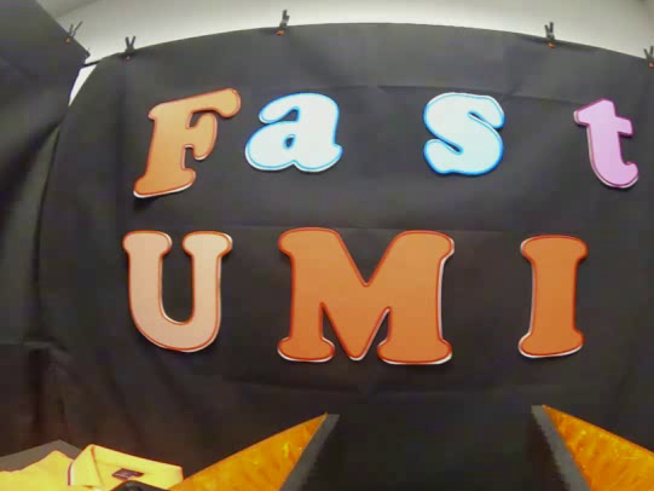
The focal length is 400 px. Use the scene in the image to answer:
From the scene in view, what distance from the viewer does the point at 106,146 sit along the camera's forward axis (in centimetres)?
104.9

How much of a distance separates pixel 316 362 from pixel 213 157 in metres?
0.634

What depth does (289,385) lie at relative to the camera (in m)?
0.818

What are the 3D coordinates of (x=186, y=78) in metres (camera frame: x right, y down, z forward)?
(-0.478, -0.587, 1.096)

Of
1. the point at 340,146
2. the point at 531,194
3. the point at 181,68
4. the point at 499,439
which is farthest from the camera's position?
the point at 181,68

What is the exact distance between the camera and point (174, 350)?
893mm

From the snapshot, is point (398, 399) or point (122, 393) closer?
point (398, 399)

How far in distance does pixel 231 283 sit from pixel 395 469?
0.600m

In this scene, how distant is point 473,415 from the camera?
0.732 m

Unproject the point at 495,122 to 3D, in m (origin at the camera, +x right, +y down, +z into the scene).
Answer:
(0.403, -0.361, 0.884)

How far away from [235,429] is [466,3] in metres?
2.236

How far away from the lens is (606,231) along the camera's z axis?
76.9 cm

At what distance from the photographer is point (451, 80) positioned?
940 mm

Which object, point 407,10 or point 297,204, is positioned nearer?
point 297,204

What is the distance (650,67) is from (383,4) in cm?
129.0

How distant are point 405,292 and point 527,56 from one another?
2.837 ft

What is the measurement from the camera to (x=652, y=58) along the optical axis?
34.29 inches

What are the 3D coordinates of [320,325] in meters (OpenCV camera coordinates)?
(-0.018, 0.193, 0.829)

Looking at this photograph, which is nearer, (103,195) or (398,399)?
(398,399)

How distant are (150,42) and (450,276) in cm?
147.8

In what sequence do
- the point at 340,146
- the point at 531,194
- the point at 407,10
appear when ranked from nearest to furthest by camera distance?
the point at 531,194
the point at 340,146
the point at 407,10

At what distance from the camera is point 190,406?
85.8 cm

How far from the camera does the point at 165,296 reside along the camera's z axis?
0.929m
